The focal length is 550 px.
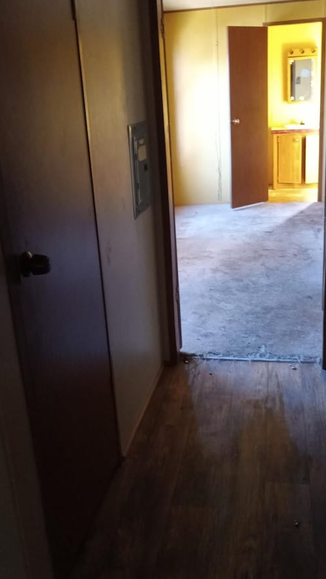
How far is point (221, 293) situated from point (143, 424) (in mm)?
1608

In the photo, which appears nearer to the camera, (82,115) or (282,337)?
(82,115)

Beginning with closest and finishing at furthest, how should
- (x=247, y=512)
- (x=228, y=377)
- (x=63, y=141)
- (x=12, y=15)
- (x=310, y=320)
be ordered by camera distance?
(x=12, y=15)
(x=63, y=141)
(x=247, y=512)
(x=228, y=377)
(x=310, y=320)

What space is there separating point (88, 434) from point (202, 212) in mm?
4949

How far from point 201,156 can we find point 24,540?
5.86 metres

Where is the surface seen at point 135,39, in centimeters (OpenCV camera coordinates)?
(-12, -112, 242)

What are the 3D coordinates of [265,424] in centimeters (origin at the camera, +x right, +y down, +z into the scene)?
(44, 59, 241)

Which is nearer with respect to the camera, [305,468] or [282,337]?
[305,468]

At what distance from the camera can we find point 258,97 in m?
6.38

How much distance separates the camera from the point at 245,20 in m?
6.35

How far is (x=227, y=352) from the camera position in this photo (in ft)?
10.0

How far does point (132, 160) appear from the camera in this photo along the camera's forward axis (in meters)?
2.35

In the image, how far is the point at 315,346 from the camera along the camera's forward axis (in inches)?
121

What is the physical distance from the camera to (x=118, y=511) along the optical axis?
6.48 feet

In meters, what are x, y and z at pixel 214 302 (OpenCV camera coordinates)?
(0.35, 0.09, 3.73)

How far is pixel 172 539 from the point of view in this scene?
184cm

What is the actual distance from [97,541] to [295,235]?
12.9 feet

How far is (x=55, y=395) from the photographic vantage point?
1.57 meters

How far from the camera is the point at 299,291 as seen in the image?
3.86 meters

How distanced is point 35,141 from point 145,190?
3.84ft

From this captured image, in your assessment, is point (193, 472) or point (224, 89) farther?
point (224, 89)

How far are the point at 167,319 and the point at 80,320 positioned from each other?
120 centimetres

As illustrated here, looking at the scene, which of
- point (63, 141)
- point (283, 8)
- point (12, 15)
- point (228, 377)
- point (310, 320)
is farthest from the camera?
point (283, 8)
